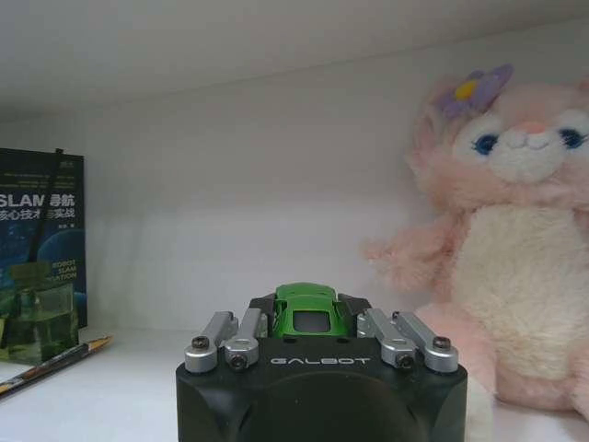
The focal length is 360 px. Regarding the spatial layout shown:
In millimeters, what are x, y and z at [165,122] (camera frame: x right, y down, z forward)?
(-167, -135, 478)

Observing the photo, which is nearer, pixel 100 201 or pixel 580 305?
pixel 580 305

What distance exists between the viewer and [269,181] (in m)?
0.44

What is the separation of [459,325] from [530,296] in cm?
5.3

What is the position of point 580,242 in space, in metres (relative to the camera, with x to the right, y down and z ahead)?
(0.202, 0.014, 0.248)

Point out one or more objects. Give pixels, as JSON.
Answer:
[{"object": "pencil", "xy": [51, 364]}, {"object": "small green toy car", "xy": [306, 308]}]

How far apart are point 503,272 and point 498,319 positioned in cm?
3.4

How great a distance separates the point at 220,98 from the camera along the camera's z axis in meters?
0.45

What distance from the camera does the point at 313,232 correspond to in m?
0.43

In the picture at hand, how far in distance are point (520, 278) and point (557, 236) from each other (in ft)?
0.13

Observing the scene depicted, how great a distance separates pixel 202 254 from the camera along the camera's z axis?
1.561 ft

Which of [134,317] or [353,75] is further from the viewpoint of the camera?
[134,317]

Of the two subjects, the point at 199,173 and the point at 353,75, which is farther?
the point at 199,173

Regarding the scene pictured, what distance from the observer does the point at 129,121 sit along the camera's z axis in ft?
1.63

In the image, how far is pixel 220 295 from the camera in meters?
0.47

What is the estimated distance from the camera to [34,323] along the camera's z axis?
1.269 feet

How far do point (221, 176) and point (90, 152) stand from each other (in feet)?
0.71

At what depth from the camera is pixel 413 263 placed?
0.30 metres
